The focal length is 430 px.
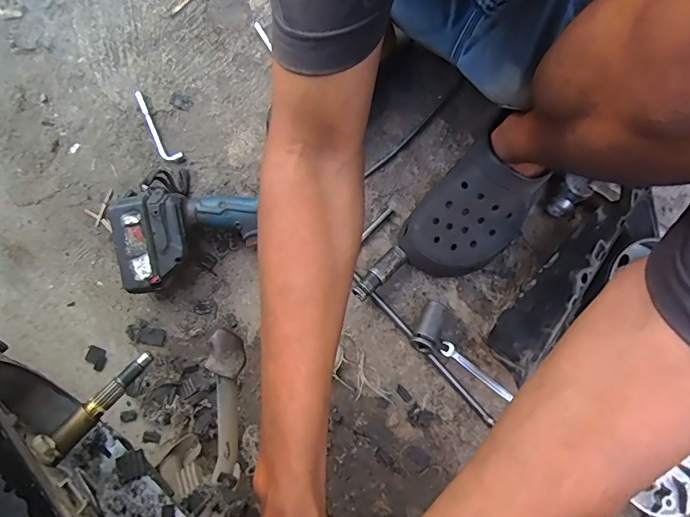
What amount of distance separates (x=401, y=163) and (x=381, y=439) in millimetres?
350

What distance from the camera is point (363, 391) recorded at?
540mm

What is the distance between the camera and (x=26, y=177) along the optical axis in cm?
56.1

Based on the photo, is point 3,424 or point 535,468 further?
point 535,468

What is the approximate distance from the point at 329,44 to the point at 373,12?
29mm

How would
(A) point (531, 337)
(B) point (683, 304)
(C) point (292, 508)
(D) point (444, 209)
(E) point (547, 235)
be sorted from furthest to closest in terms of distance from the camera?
(E) point (547, 235)
(D) point (444, 209)
(A) point (531, 337)
(C) point (292, 508)
(B) point (683, 304)

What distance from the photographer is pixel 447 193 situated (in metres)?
0.530

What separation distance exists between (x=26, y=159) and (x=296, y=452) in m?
0.573

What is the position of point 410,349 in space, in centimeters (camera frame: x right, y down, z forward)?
(7.9, 11.1, 54.9)

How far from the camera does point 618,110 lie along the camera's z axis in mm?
220

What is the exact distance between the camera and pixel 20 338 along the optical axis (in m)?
0.516

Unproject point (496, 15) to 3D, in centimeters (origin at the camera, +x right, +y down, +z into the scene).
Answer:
(14.6, -23.5, 41.6)

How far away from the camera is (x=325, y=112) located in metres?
0.265

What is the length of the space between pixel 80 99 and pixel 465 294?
604 mm

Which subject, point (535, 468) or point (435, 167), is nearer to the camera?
point (535, 468)

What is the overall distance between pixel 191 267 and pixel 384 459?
334 millimetres

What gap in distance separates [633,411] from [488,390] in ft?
0.993

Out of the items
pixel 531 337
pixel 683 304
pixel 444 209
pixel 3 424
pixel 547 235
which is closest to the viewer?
pixel 3 424

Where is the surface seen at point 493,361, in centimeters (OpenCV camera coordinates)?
(17.7, 12.3, 54.6)

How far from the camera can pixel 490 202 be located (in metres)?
0.524

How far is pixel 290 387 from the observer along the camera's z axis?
0.289 meters

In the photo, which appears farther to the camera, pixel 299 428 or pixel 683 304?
pixel 299 428

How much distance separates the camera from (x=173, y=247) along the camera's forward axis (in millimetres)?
487
